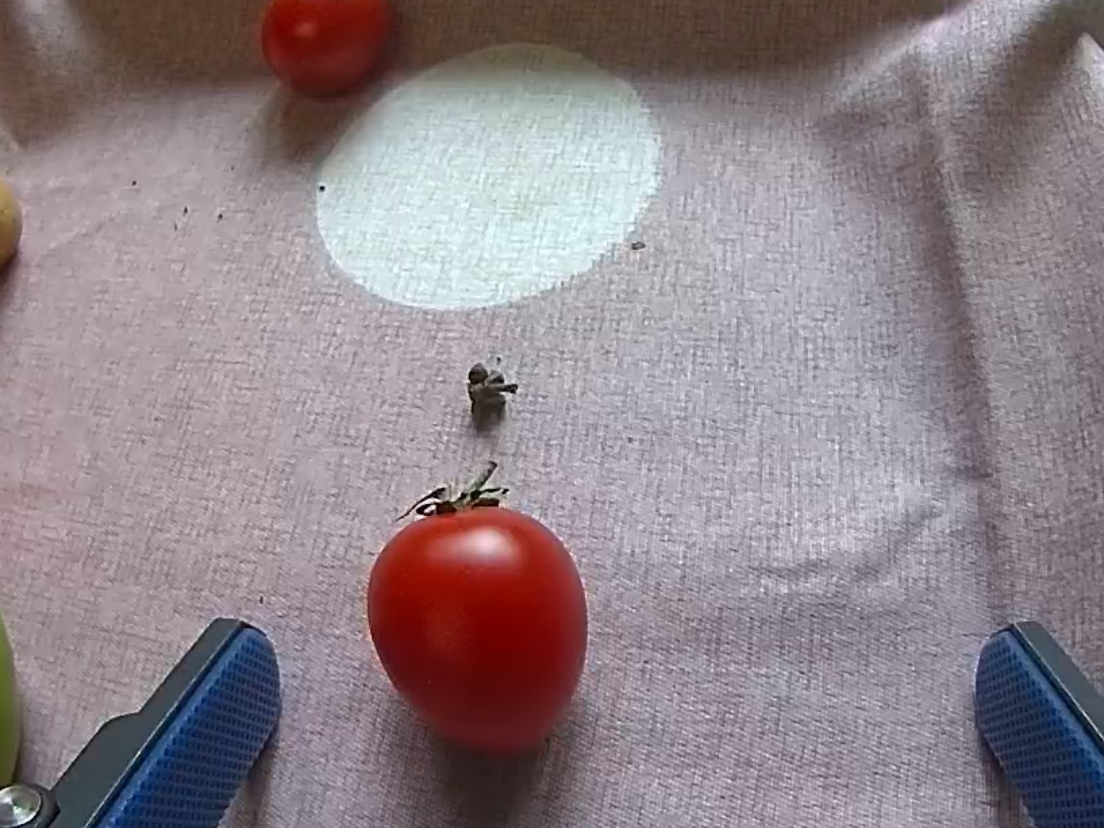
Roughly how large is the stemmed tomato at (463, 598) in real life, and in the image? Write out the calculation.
Actual size ≈ 3.0 cm
Endpoints: (401, 526), (562, 714)
Apparent size = sqrt((562 - 401)^2 + (714 - 526)^2) = 248 px
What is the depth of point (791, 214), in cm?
14.9
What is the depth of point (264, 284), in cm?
14.2
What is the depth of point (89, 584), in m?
0.112
